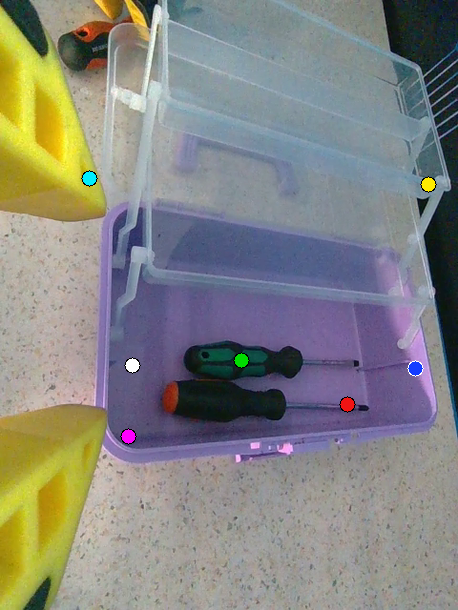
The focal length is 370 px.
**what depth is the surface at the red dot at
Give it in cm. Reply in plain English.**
Roughly 34.2 cm.

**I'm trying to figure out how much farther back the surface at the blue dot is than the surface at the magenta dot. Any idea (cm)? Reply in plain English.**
5.7 cm farther.

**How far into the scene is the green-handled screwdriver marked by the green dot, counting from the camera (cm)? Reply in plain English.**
28.4 cm or so.

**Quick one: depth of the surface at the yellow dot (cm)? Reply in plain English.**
Somewhere near 28.3 cm.

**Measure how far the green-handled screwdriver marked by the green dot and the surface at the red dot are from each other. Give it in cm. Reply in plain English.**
I'd say 12.6 cm.

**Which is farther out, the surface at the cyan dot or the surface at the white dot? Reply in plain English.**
the surface at the white dot

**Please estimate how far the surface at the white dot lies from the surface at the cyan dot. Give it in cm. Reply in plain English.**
Estimated: 21.1 cm.

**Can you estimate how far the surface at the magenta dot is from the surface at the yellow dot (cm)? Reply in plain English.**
Looks like 29.0 cm.

